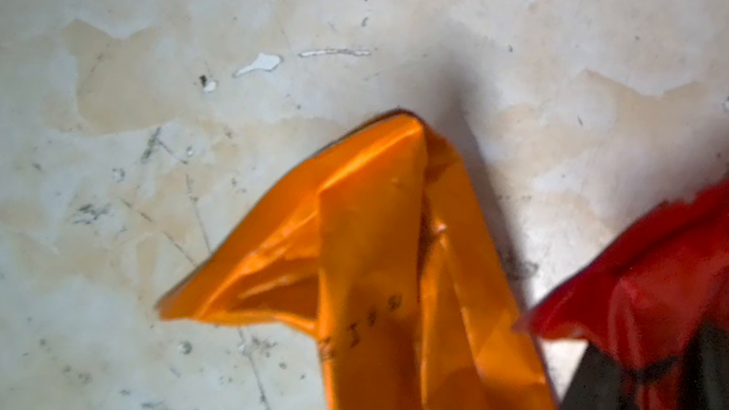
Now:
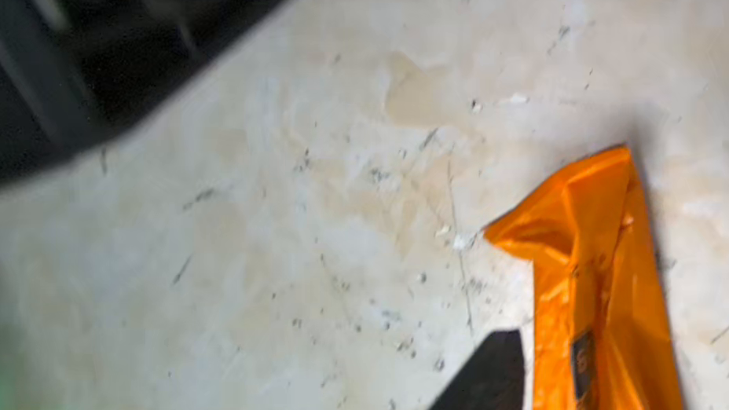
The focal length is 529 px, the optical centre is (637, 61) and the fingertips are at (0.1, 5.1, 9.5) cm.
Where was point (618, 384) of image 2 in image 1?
out of view
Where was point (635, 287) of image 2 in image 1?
[468, 324]
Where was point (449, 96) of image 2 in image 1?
[167, 75]
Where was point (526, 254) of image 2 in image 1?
[262, 322]
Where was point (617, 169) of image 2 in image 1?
[401, 151]
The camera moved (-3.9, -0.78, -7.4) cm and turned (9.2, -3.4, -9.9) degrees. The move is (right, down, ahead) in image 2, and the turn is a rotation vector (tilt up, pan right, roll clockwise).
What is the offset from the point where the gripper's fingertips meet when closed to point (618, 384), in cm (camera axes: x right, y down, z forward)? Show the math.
Same point in image 1: out of view, so can't triangulate
Estimated depth ≈ 16.6 cm
Right of the camera ≈ -0.6 cm
Down from the camera ≈ 9.5 cm
Offset = (right, down, depth) - fingertips = (-0.6, 9.5, 16.6) - (0.1, 5.1, 9.5) = (-0.7, 4.4, 7.1) cm
Would closing now pinch that exact spot? no
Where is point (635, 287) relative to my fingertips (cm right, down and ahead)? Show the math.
Same point in image 1: (468, 324)
Lens distortion: small
Without the rotation = (468, 324) rotated by (-9.2, 3.4, 9.9) degrees = (435, 398)
Parallax in x = 435 - 635 = -200 px
Pixels from centre = 435 - 637 = -202 px
Depth = (focal length · move right - pixels from centre · move ahead) / parallax = (529 · (-3.9) - (-202) · (-7.4)) / (-200) = (-2063.1 - 1494.8) / (-200) = -3557.9 / (-200) = 17.8 cm
Right of the camera ≈ -0.1 cm
Down from the camera ≈ 7.1 cm
Offset = (right, down, depth) - fingertips = (-0.1, 7.1, 17.8) - (0.1, 5.1, 9.5) = (-0.2, 2.0, 8.3) cm
Would closing now pinch that exact spot? no
